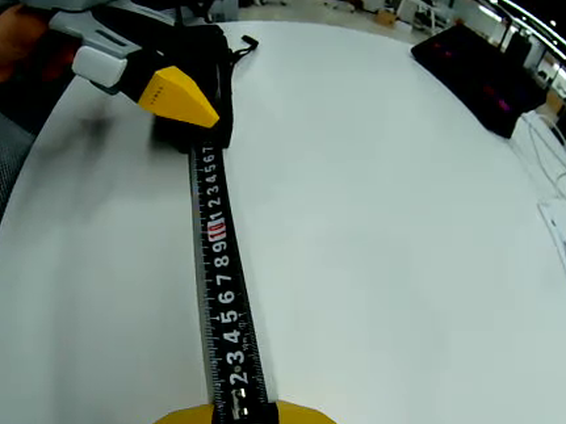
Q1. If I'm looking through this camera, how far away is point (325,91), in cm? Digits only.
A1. 26.4

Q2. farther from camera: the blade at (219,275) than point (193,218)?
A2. No.

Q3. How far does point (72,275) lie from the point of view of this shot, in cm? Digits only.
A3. 13.6

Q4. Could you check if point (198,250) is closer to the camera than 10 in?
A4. Yes.

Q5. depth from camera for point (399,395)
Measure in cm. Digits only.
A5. 11.9

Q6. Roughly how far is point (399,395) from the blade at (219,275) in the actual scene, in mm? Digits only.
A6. 118

